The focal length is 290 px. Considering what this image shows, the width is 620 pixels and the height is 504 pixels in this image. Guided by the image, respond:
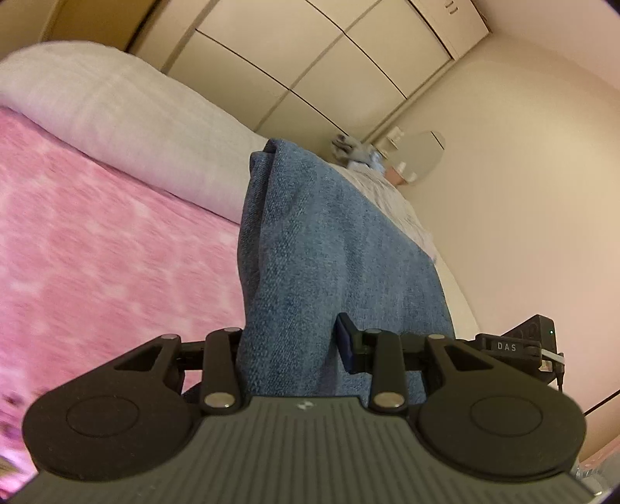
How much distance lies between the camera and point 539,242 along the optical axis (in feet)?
3.606

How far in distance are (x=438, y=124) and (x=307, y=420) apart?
2.119m

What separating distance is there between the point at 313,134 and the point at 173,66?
119.4 centimetres

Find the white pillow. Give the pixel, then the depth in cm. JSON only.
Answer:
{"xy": [116, 116], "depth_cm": 57.8}

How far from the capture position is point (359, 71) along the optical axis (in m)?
1.773

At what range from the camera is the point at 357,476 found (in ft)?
0.127

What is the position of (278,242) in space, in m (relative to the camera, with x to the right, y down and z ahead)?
(-0.012, -0.002, 0.116)

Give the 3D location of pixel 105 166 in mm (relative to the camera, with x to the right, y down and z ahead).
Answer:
(-543, -218, 603)

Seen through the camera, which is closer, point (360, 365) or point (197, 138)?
point (360, 365)

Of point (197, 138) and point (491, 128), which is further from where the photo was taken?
point (491, 128)

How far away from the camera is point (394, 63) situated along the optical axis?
1.728 meters

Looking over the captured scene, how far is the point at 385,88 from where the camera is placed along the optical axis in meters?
1.881

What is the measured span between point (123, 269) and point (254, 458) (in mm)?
597

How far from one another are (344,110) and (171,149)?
1655mm

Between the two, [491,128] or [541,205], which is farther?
[491,128]

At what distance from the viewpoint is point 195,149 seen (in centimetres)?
77.1

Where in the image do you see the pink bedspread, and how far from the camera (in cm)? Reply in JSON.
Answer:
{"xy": [97, 252], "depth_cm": 47.7}

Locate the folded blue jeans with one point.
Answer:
[329,252]

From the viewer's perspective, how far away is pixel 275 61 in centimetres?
166.1

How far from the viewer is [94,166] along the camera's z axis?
1.888 ft
